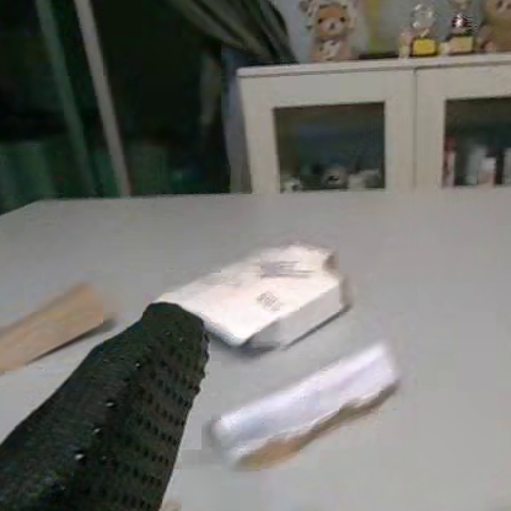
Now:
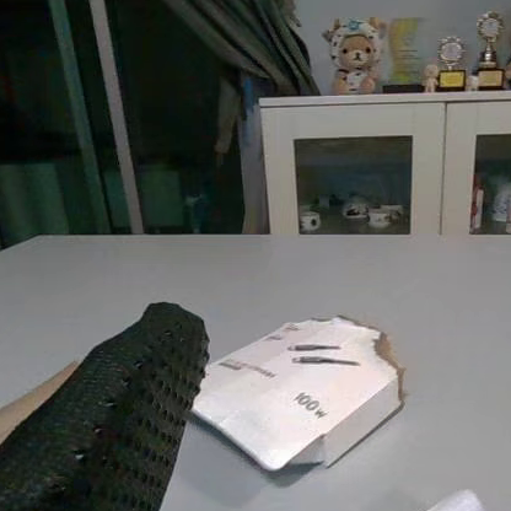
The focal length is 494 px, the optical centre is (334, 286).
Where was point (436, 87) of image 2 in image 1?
[409, 54]
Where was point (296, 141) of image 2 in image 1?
[275, 110]
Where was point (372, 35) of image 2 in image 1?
[346, 4]
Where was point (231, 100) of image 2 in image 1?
[212, 72]
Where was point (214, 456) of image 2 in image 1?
hidden
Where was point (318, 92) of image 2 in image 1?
[296, 61]
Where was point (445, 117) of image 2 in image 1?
[415, 82]
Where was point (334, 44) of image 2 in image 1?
[310, 15]
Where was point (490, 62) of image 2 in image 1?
[461, 28]
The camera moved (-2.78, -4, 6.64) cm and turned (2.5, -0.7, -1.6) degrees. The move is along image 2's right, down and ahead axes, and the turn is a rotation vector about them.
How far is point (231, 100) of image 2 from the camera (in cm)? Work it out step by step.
Match in image 1: (212, 72)
Lens distortion: small
Corrected for the turn = (212, 72) rotated by (-2.5, 0.7, 1.6) degrees = (226, 95)
Parallax in x = 226 − 231 = -5 px, too small to triangulate
Estimated depth ≈ 132.7 cm
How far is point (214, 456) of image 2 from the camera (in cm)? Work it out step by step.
Match in image 1: hidden, so can't triangulate
Estimated depth ≈ 26.8 cm
